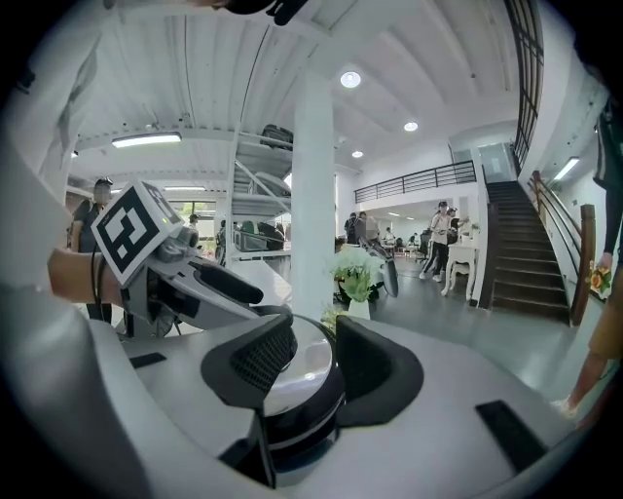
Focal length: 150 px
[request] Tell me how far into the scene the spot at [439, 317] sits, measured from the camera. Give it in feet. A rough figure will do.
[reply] 4
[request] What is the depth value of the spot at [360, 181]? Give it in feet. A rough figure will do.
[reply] 24
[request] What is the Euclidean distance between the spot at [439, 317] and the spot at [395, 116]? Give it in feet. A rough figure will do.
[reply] 22
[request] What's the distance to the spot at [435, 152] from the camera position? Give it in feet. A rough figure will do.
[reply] 14
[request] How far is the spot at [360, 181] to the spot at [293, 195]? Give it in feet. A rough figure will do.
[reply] 24
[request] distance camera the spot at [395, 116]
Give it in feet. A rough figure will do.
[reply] 14
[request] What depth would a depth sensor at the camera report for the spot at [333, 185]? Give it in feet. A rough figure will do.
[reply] 3
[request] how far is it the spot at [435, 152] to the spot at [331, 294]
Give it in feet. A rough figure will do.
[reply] 22
